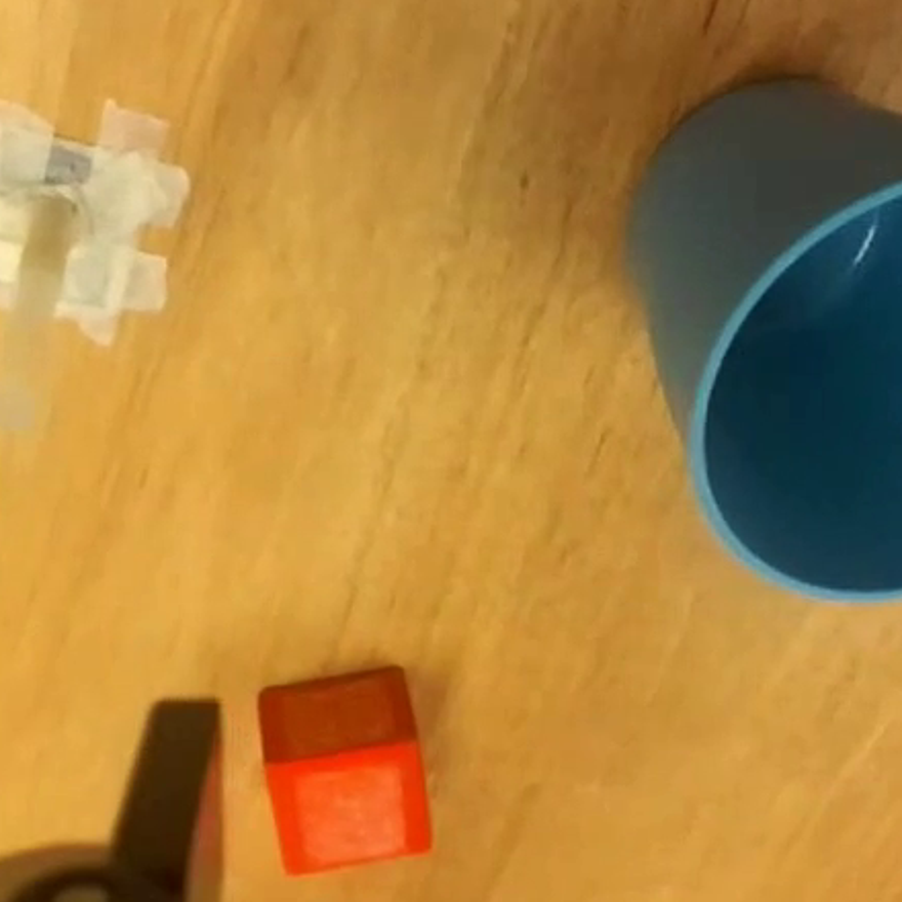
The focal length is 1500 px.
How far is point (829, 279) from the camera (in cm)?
31.5
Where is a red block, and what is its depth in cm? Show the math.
Pixel: (335, 720)
Edge pixels: (328, 679), (361, 862)
Size in the image = √((361 - 328)² + (862 - 679)²) = 186 px
Real size ≈ 4.5 cm
Depth = focal length × real size / size in the image = 1500 × 4.5 / 186 = 36.3 cm
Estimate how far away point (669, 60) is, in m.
0.290
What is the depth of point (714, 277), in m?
0.241
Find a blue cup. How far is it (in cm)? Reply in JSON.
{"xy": [898, 290], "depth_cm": 30.2}
